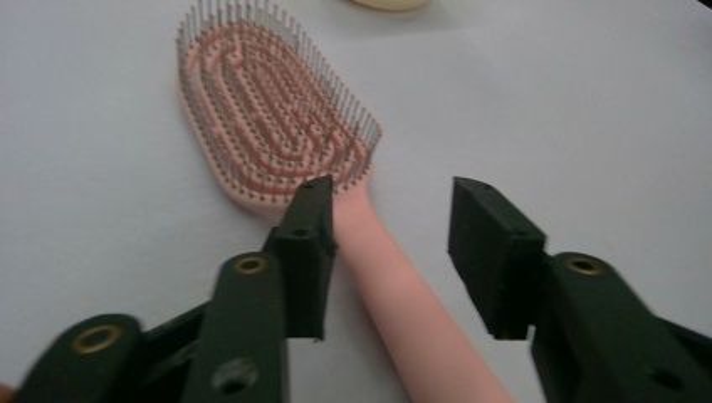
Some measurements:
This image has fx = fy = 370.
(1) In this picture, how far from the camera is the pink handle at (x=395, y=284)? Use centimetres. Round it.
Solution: About 14 centimetres
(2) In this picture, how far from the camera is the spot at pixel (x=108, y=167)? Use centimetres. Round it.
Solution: About 16 centimetres
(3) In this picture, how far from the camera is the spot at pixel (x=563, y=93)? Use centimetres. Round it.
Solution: About 27 centimetres
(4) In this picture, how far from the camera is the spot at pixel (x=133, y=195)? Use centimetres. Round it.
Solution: About 15 centimetres
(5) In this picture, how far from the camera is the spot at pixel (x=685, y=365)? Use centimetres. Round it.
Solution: About 5 centimetres
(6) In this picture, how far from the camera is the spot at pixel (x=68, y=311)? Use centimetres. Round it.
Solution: About 12 centimetres
